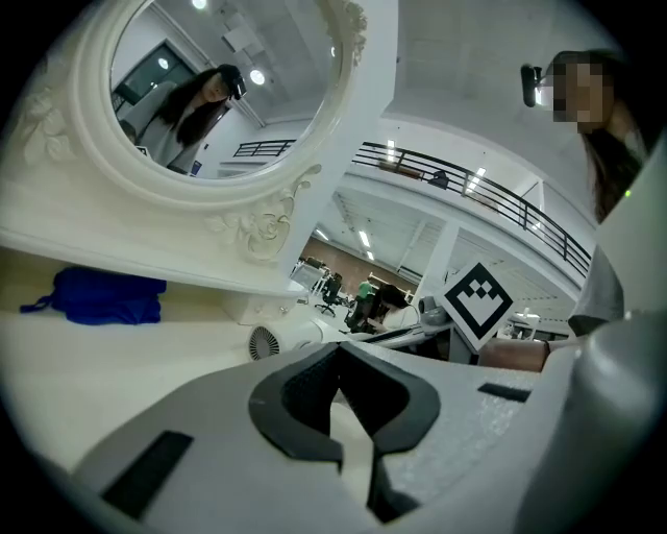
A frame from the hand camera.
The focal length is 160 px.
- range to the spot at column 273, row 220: 35 centimeters
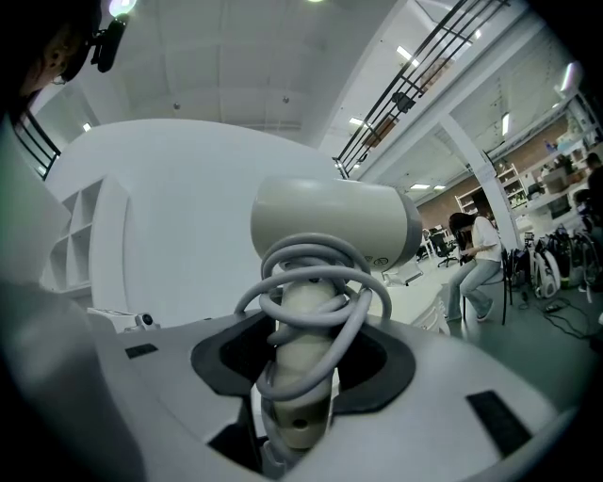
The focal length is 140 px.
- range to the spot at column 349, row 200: 10 centimeters
